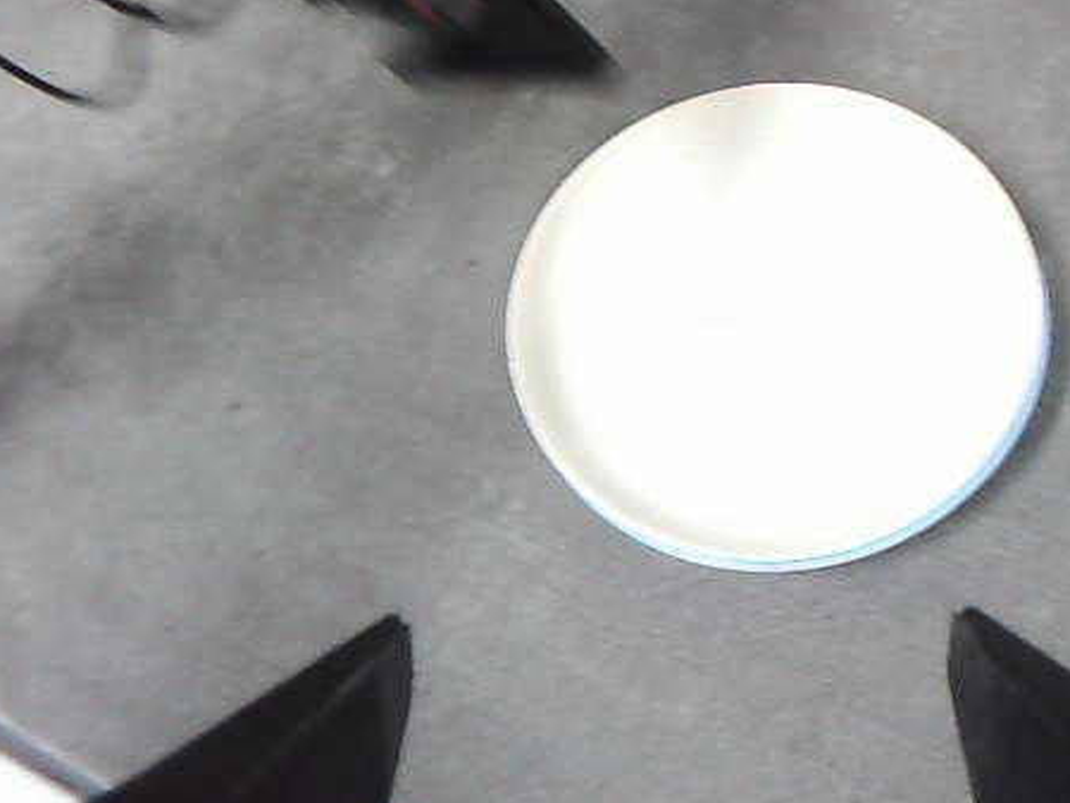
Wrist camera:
Estimate the white plate's real width, not how big it looks in the image. [meters] A rough figure will do. Number only.

0.21

What distance separates the white plate from the camera (meters)? A rough figure will do. Number only.

0.44

